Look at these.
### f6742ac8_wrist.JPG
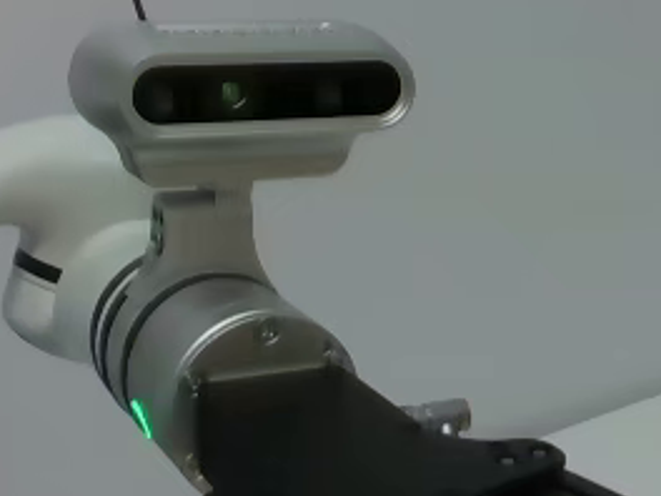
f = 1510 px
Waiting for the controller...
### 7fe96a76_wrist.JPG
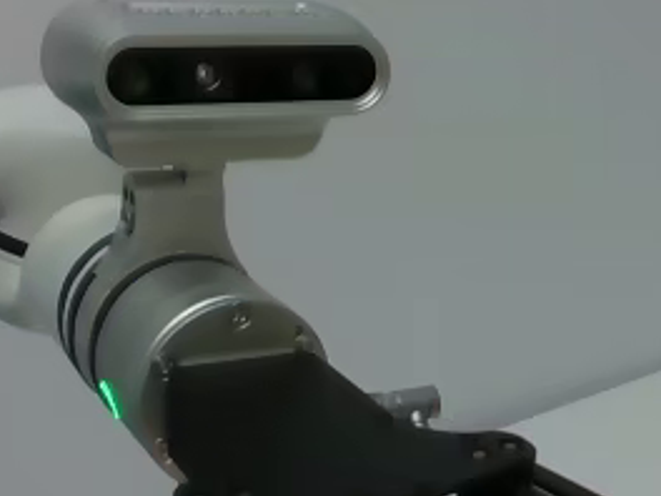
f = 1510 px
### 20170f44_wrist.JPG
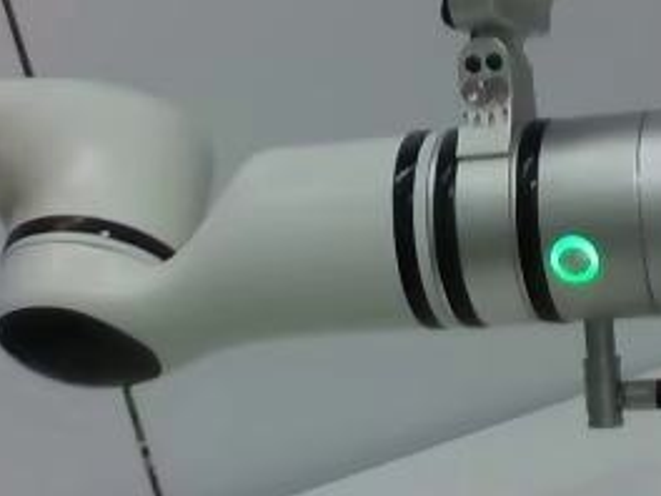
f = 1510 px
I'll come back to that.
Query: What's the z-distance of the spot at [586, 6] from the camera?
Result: The depth is 0.862m.
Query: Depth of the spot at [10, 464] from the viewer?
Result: I'd say 0.822m.
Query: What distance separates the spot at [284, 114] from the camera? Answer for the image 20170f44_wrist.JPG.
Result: Somewhere near 0.836m.
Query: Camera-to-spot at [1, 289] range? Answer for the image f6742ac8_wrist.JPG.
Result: That's 0.822m.
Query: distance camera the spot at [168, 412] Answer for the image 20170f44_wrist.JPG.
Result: 0.848m or so.
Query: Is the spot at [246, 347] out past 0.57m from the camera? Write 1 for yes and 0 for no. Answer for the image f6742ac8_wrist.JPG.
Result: 0
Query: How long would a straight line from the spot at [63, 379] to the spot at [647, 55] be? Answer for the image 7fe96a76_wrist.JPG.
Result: Around 0.380m.
